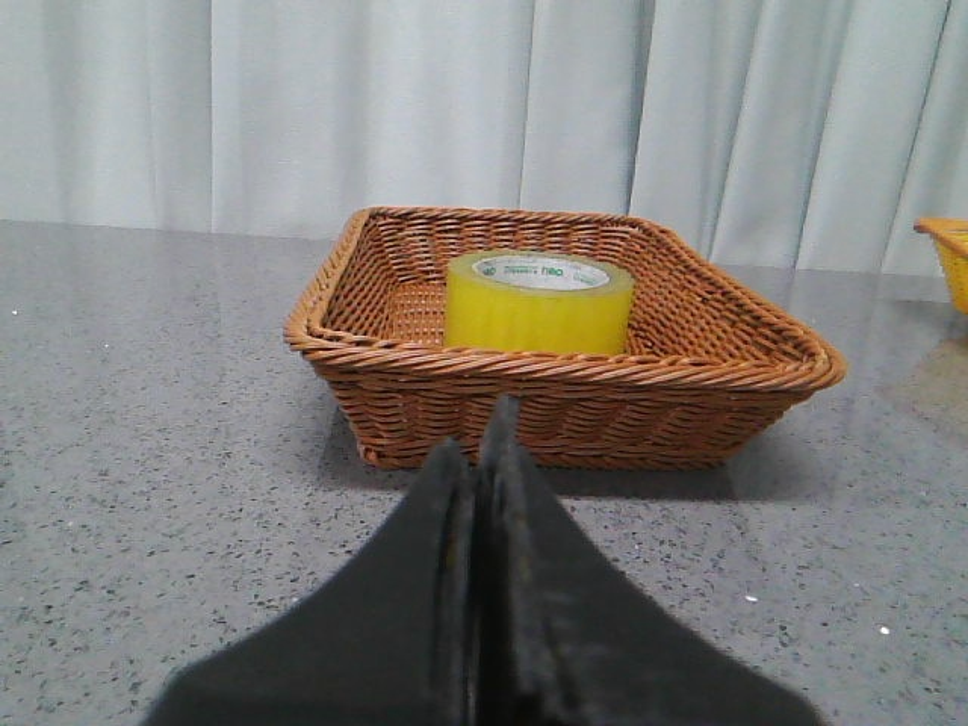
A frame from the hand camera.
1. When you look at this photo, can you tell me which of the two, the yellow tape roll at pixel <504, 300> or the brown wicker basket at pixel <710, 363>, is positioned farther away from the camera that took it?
the yellow tape roll
